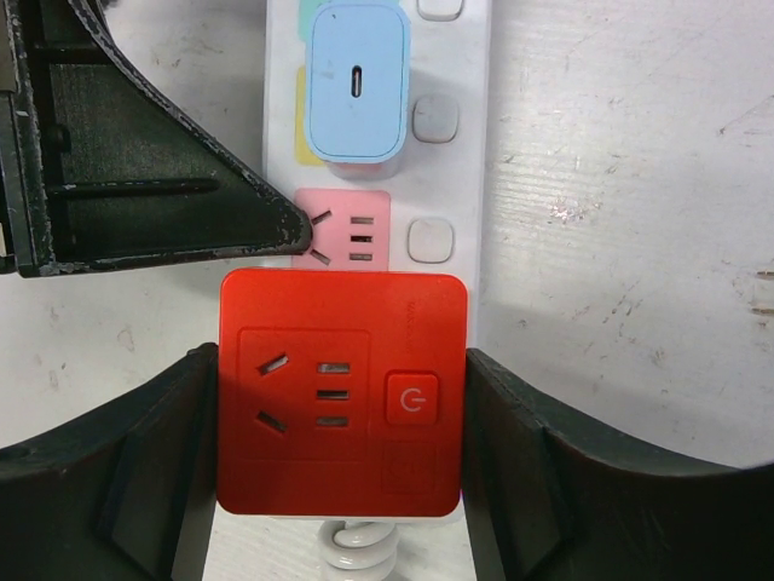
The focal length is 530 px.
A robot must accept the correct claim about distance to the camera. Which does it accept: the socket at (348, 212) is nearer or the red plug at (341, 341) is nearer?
the red plug is nearer
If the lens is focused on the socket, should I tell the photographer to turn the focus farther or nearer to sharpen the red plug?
nearer
